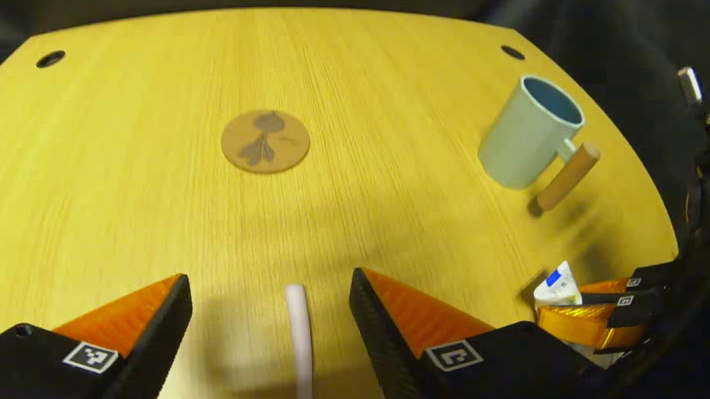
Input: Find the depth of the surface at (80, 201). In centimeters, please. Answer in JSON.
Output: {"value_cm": 19.9}
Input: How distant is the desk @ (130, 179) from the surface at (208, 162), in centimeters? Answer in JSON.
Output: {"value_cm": 7.4}
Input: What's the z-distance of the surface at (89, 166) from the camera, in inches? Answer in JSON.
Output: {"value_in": 8.6}
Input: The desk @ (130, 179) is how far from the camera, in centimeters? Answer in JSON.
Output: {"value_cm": 22.6}
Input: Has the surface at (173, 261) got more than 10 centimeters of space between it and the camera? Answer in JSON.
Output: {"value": true}
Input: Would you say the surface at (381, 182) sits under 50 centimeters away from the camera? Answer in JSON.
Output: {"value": true}
